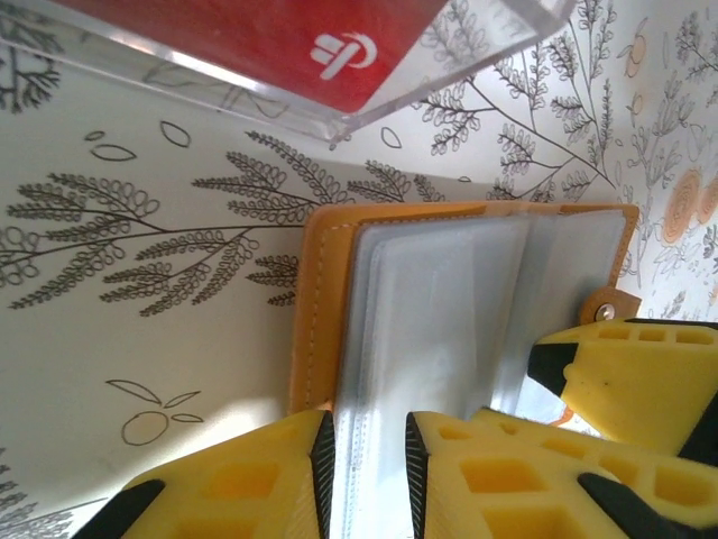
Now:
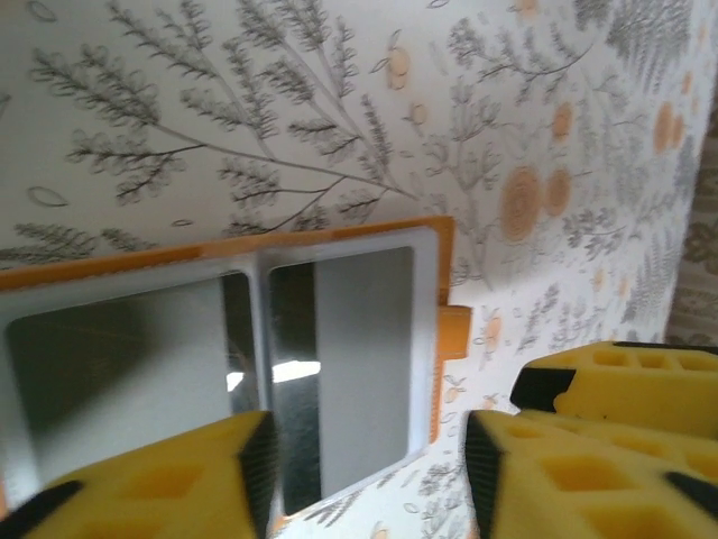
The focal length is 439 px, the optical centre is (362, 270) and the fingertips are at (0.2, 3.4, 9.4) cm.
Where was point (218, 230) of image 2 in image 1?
[484, 191]
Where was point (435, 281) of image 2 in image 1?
[611, 266]
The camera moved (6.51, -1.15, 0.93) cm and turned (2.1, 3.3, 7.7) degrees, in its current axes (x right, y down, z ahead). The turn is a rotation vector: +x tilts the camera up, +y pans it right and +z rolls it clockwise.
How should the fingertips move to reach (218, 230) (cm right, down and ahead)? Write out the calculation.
Same point in image 1: (484, 191)
Lens distortion: small
With the camera's turn undone = (484, 191) rotated by (-2.1, -3.3, -7.7) degrees = (446, 195)
Disparity in x = 446 - 218 = 228 px
Pixels from centre = 446 - 362 = 84 px
Depth = (focal length * move right - pixels from centre * move ahead) / disparity = (439 * 6.51 - 84 * 0.93) / 228 = (2857.89 - 78.12) / 228 = 2779.77 / 228 = 12.2 cm
Right of the camera = (x - centre x) * depth / focal length = (218 - 362) * 12.2 / 439 = -4.0 cm
Down from the camera = (y - centre y) * depth / focal length = (230 - 270) * 12.2 / 439 = -1.1 cm
Offset = (right, down, depth) - fingertips = (-4.0, -1.1, 12.2) - (0.2, 3.4, 9.4) = (-4.2, -4.5, 2.8) cm
Between the fingers? no
